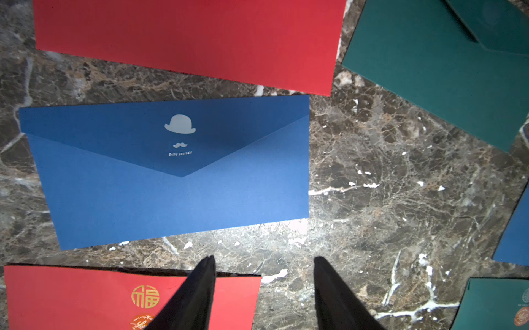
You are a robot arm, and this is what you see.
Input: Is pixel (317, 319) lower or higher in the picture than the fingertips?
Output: lower
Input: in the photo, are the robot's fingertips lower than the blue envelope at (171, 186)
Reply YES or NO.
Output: YES
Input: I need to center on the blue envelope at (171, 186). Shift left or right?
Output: left
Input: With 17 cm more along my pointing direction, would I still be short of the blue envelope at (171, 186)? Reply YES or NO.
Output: NO
